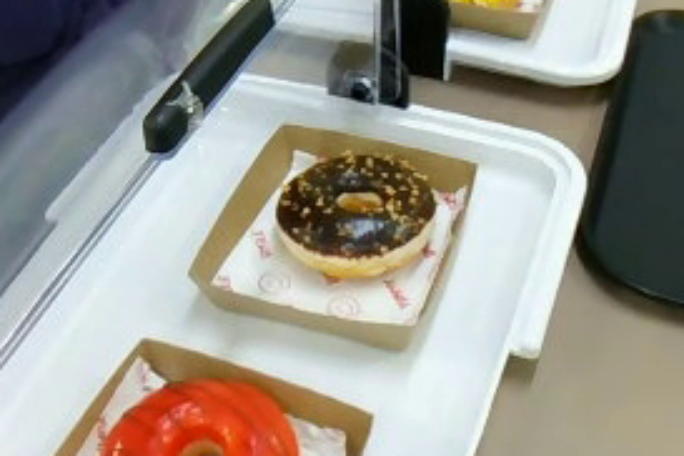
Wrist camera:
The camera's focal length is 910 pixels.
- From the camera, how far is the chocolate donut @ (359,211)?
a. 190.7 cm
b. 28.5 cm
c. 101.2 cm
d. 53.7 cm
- d
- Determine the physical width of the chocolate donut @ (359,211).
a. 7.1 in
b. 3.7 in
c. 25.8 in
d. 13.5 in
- b
